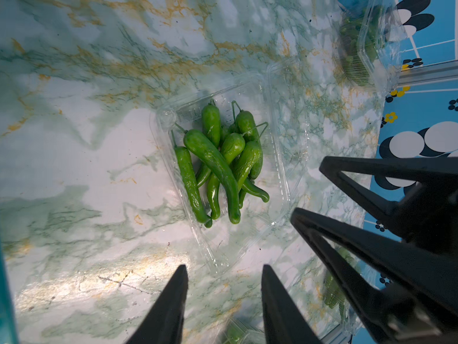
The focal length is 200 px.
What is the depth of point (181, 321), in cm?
8.7
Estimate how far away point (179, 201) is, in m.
0.23
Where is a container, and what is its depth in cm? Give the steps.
Pixel: (266, 94)
Opposite edges: (220, 81), (274, 225)
Size in pixels = sqrt((274 - 220)^2 + (225 - 81)^2) = 154 px
True size ≈ 23.5 cm
Depth = focal length * true size / size in pixels = 200 * 23.5 / 154 = 30.5 cm
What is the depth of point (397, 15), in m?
0.38
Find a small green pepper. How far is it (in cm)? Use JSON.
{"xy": [200, 146], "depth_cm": 20.1}
